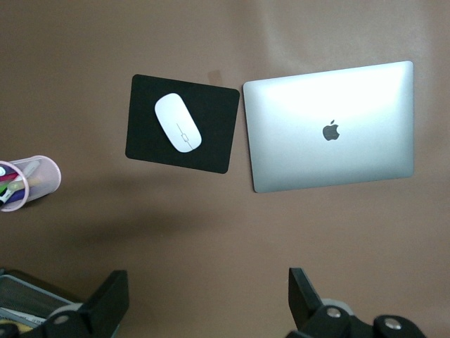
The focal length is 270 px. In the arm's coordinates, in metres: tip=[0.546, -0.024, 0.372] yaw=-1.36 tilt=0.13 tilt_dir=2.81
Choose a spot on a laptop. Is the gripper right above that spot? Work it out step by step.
Laptop: at (335, 127)
Where the gripper would land: (234, 165)
Gap right in the picture: about 0.186 m
Gap up in the picture: about 0.072 m
Picture right, in the arm's axes = (cos(yaw), sin(yaw)) = (cos(-1.36), sin(-1.36)) = (0.209, -0.978)
Picture up, in the arm's axes = (-sin(yaw), cos(yaw)) = (0.978, 0.209)
Move = gap right * picture right + gap up * picture up = 0.186 * (0.209, -0.978) + 0.072 * (0.978, 0.209) = (0.109, -0.167) m
New position = tip + move = (0.546, -0.024) + (0.109, -0.167) = (0.655, -0.191) m
Distance to move = sqrt(0.109^2 + (-0.167)^2) = 0.199 m
Lined up (within 0.02 m)? 0.199 >= 0.02, so no
